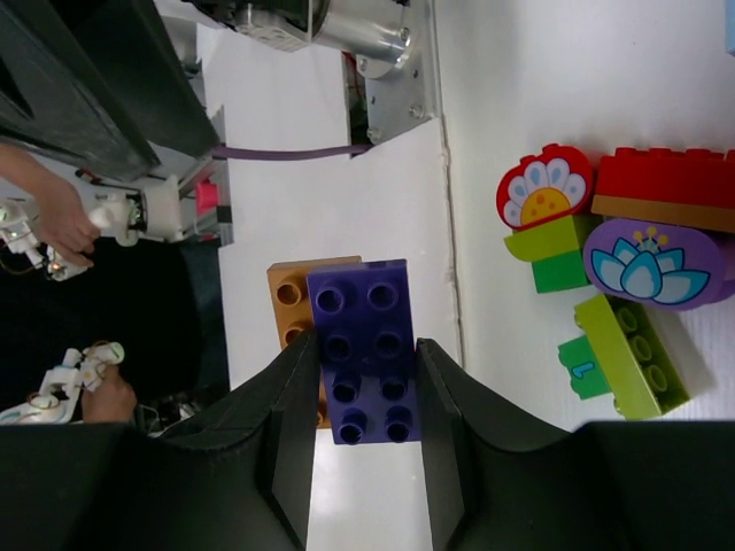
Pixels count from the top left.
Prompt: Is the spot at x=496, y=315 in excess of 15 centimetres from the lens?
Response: Yep

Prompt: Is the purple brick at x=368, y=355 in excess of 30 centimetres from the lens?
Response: Nope

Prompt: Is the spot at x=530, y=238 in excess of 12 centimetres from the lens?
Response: Yep

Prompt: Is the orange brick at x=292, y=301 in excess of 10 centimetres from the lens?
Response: Yep

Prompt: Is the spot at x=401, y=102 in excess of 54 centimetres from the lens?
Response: Nope

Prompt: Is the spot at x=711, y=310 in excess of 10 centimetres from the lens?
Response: Yep

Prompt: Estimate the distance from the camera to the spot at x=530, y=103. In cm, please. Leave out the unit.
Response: 28.9

